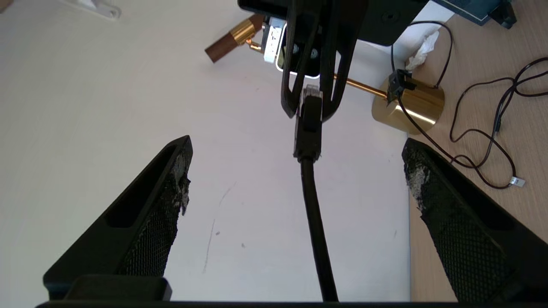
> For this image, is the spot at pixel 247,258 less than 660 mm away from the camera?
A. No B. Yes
B
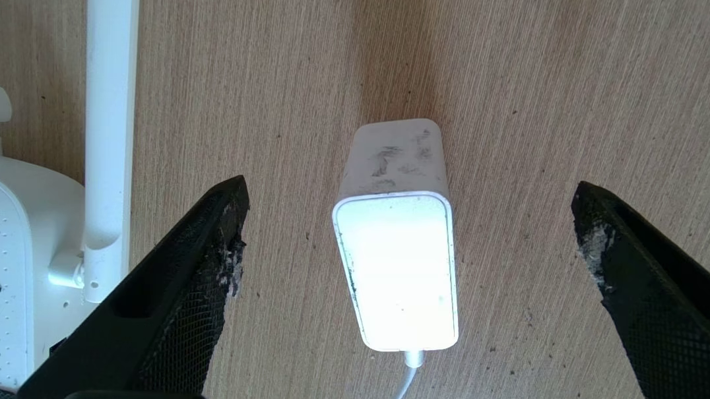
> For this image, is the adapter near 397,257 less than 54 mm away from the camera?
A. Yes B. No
B
